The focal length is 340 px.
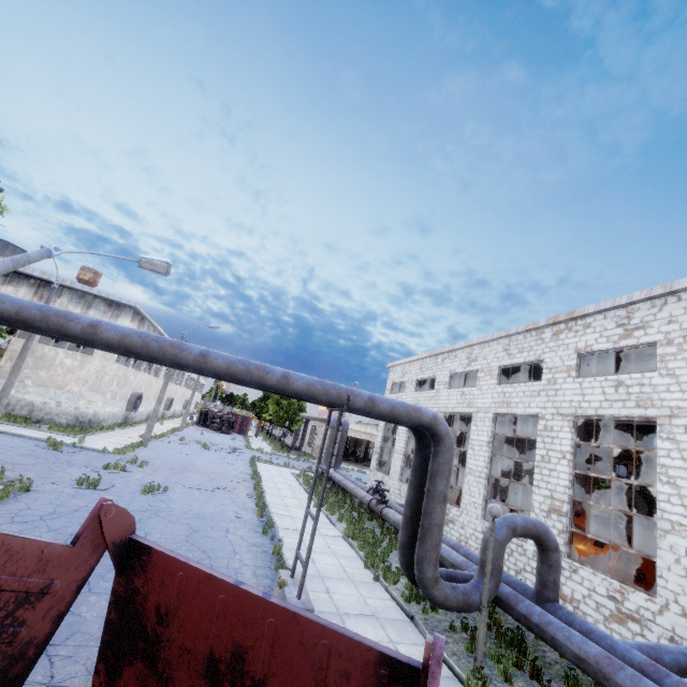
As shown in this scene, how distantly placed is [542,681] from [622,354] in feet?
46.0

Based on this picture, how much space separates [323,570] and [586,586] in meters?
8.71

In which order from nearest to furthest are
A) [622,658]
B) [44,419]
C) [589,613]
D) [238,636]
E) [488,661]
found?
[238,636]
[622,658]
[488,661]
[589,613]
[44,419]

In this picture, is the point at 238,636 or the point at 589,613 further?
the point at 589,613

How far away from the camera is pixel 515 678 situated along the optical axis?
7.55 m

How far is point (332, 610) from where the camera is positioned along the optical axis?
8602 millimetres

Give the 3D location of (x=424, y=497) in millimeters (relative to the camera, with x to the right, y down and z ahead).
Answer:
(2094, 3980, 8875)

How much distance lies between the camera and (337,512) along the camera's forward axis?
19016mm

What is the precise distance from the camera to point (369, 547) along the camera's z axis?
13.0 meters

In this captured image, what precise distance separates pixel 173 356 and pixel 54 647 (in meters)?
5.04

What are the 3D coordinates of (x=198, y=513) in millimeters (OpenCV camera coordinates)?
(-5683, 6648, 13422)

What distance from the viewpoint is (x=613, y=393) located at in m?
12.3

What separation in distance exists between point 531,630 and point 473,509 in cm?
932

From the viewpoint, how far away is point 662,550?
9.77 m

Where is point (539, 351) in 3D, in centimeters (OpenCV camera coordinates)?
(914, 38, 1603)

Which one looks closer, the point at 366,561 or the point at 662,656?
the point at 662,656

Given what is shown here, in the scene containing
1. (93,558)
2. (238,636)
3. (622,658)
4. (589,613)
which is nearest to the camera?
(238,636)

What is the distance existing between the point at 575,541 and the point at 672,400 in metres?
8.17

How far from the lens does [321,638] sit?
104 inches

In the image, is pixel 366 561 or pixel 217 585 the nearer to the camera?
pixel 217 585

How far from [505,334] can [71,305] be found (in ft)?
99.3

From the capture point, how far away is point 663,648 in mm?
7816

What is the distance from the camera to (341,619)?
8.27 m
